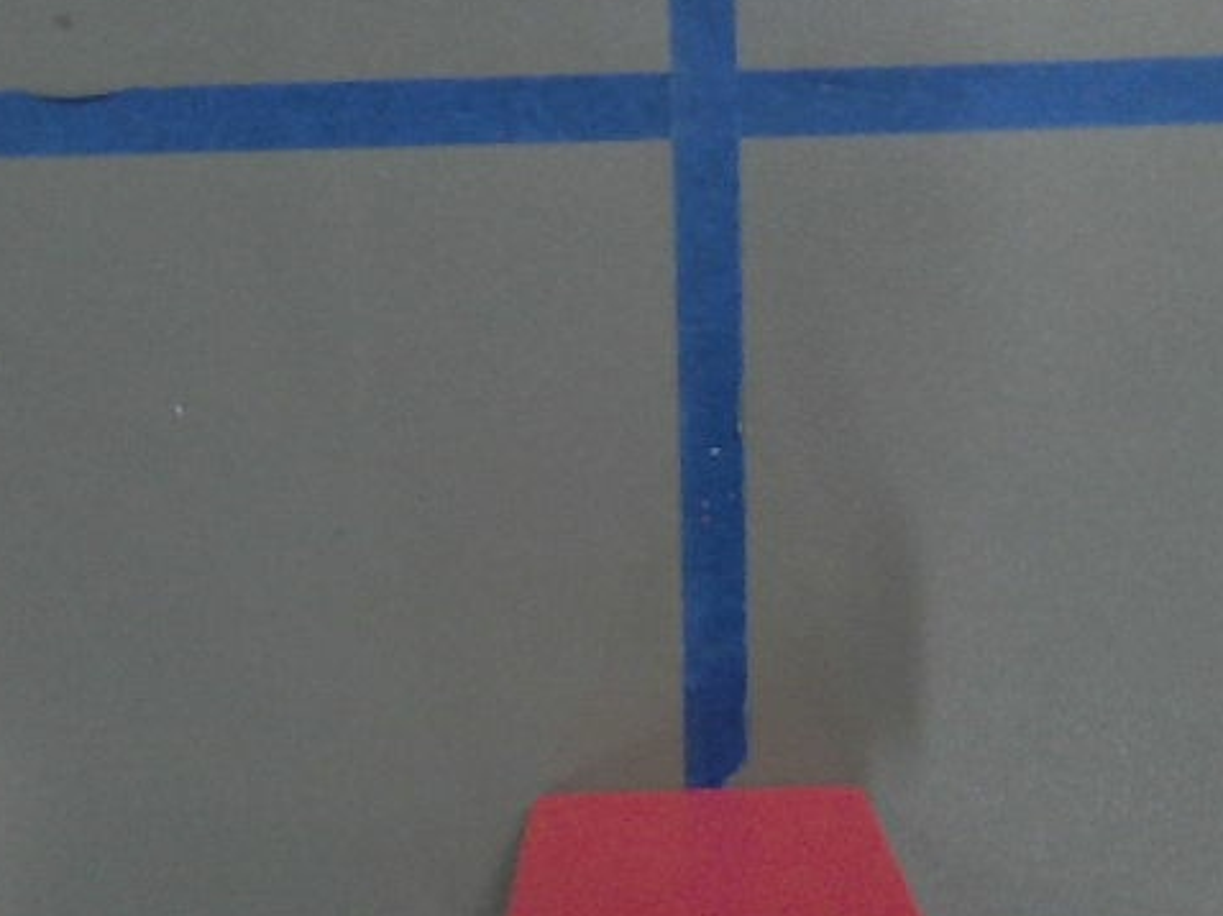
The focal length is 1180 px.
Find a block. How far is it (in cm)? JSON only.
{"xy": [763, 896], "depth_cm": 15.0}
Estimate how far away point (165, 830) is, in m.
0.19
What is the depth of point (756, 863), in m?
0.16
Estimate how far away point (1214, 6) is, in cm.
17.8
